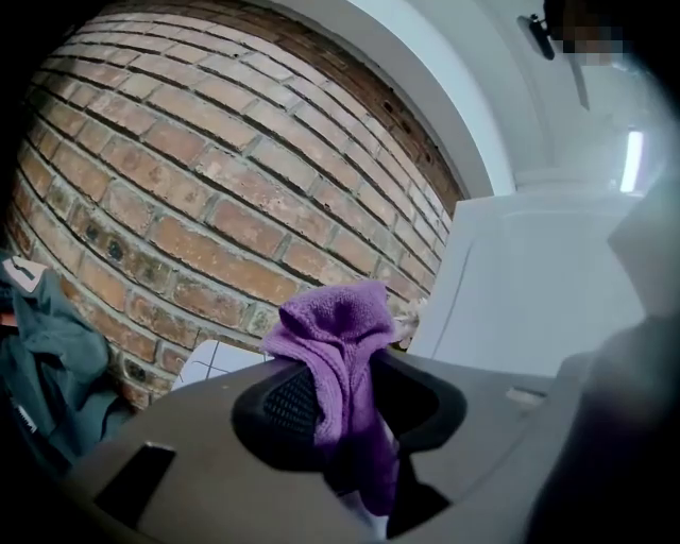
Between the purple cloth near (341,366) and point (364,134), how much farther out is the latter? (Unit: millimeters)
208
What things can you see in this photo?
I can see a cloth, a brick wall, a dark garment, a white panel and a bright light.
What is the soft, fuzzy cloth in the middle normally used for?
It is normally used for wiping and cleaning surfaces.
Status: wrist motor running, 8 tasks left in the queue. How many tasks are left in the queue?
There are 8 tasks left in the queue.
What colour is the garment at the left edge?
Dark green-grey
